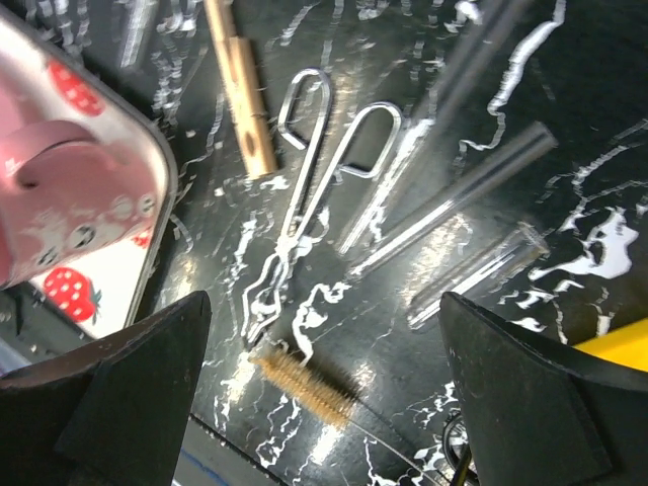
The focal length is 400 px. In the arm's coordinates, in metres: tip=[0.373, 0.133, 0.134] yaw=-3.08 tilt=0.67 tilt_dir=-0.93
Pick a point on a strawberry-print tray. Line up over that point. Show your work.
Strawberry-print tray: pixel (97, 289)
Going straight down, the gripper lands at: (402, 220)
Error right in the image ≈ -0.319 m
Error up in the image ≈ -0.106 m
Image right, in the arm's axes = (cos(yaw), sin(yaw)) = (cos(-3.08), sin(-3.08)) = (-0.998, -0.062)
Image up, in the arm's axes = (-sin(yaw), cos(yaw)) = (0.062, -0.998)
Move = error right · image right + error up · image up = -0.319 · (-0.998, -0.062) + (-0.106) · (0.062, -0.998) = (0.312, 0.126) m
Goal = tip + move = (0.373, 0.133) + (0.312, 0.126) = (0.685, 0.259) m
Distance to move = √(0.312² + 0.126²) = 0.336 m
Lined up already (within 0.02 m)? 0.336 ≥ 0.02, so no
